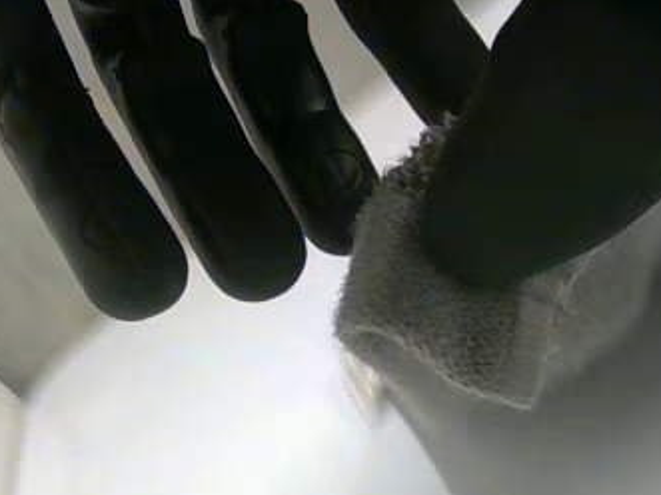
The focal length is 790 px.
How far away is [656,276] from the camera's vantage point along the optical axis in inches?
12.61

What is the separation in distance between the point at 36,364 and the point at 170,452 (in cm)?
34.8

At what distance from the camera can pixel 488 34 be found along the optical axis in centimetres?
73.6

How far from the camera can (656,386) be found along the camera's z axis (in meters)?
0.279

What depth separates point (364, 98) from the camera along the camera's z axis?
78.3cm

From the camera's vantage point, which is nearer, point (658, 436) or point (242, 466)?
point (658, 436)

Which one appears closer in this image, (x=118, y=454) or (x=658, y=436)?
(x=658, y=436)

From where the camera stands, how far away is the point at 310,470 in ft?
1.219

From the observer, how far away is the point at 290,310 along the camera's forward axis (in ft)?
1.704

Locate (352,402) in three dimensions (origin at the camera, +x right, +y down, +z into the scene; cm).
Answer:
(1.1, 7.9, 39.5)

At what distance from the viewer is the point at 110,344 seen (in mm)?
707

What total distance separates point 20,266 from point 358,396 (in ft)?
1.519

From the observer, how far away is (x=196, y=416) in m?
0.490

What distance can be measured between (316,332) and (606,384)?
21.2 centimetres

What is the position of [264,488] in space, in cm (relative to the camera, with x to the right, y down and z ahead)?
(-3.3, 12.0, 38.3)

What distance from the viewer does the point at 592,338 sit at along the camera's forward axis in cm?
31.8

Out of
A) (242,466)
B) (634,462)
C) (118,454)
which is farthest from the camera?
(118,454)

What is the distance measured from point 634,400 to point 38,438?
0.525m

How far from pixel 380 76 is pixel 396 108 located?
7.0cm

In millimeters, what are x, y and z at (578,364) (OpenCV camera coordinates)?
(100, 47, 313)

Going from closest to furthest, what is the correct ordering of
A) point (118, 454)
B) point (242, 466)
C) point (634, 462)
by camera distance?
point (634, 462) → point (242, 466) → point (118, 454)

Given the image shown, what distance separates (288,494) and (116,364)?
332mm
